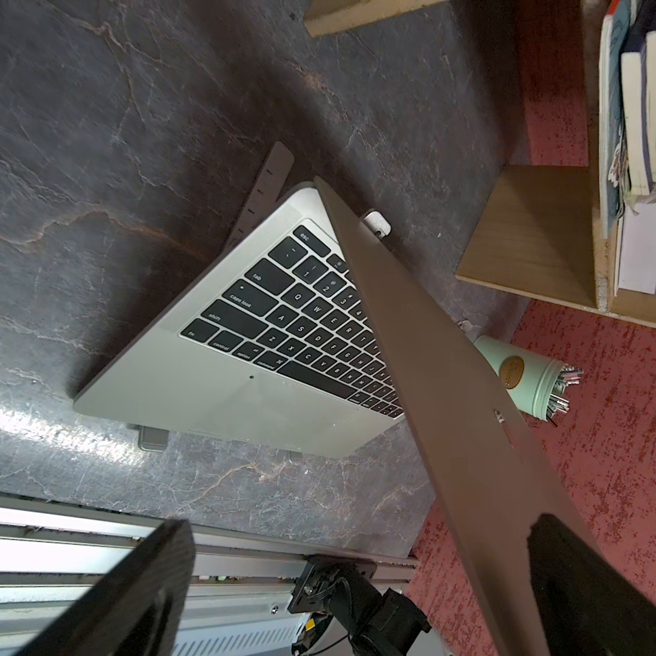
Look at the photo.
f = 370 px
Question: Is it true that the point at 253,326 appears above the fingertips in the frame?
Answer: Yes.

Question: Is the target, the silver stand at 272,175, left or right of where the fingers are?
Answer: left

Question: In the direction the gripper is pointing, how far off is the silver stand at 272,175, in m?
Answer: Around 0.258 m forward.

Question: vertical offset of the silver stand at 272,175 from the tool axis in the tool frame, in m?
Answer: The gripper should go 0.054 m up.

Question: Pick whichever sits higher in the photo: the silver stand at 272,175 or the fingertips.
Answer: The silver stand at 272,175 is higher in the photo.

